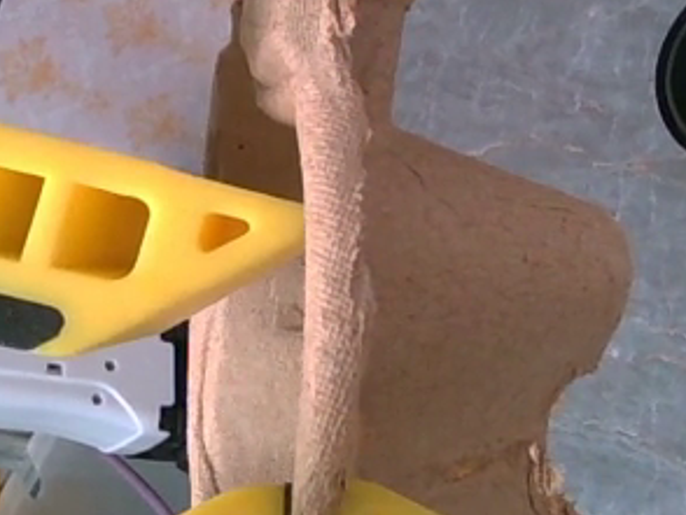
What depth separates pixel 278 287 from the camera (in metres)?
0.116

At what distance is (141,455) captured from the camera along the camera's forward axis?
505 millimetres

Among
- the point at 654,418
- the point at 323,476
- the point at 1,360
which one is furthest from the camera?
the point at 654,418

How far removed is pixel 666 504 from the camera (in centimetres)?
44.7

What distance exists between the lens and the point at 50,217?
0.351 ft

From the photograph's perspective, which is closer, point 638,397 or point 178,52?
point 638,397

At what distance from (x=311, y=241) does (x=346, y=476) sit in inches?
0.87

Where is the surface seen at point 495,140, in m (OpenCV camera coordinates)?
(0.095, -0.073, 0.567)

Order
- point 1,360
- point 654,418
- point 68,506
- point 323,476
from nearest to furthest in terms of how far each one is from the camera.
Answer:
point 323,476
point 1,360
point 654,418
point 68,506

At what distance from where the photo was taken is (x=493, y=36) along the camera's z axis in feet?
1.936

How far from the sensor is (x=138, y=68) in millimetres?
757

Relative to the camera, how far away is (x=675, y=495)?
1.459 ft

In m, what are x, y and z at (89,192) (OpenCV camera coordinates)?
(-0.031, -0.008, 0.109)

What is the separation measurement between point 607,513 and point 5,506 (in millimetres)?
562

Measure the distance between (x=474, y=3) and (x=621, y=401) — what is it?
284mm

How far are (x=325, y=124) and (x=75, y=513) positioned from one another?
0.722 meters

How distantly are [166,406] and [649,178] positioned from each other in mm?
284

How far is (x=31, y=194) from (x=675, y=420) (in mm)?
405

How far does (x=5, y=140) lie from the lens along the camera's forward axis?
10.5cm

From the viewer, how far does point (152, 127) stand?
2.594 feet

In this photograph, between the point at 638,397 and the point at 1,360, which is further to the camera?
the point at 638,397

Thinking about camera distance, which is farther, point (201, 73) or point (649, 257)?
point (201, 73)

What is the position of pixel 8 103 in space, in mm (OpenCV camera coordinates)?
(-267, -122, 709)
